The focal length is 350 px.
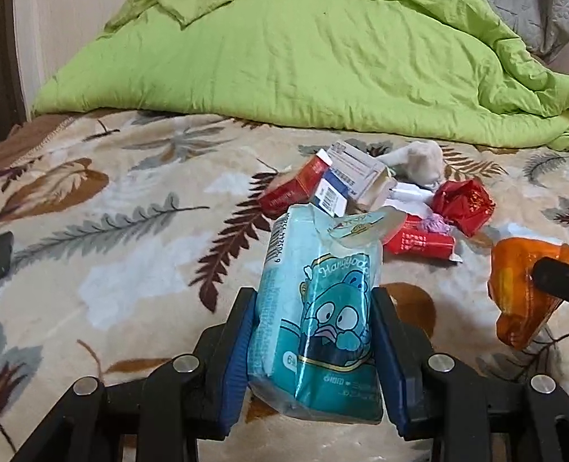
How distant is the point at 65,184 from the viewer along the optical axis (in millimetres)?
375

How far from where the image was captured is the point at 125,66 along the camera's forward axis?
21.18 inches

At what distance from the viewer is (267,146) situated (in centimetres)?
49.1

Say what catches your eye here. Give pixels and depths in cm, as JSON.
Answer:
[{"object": "teal cartoon-printed plastic tissue pack", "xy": [319, 316], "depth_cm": 10.8}]

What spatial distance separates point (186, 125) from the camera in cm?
52.8

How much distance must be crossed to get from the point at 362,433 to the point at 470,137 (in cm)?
56.3

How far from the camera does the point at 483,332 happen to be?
23.3cm

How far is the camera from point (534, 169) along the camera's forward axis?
504mm

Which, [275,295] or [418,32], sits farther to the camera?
[418,32]

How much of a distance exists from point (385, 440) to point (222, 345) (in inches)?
5.73

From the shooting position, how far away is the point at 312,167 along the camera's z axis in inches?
14.02

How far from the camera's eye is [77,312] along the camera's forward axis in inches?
9.16

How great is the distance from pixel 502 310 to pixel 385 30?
651 millimetres

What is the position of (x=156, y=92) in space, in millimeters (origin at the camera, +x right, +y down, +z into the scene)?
(-228, -237, 543)

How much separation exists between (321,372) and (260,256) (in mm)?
213

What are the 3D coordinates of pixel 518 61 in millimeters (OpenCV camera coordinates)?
(534, -386, 594)

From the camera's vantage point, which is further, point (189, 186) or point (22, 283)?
point (189, 186)

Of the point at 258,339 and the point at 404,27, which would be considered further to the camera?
the point at 404,27
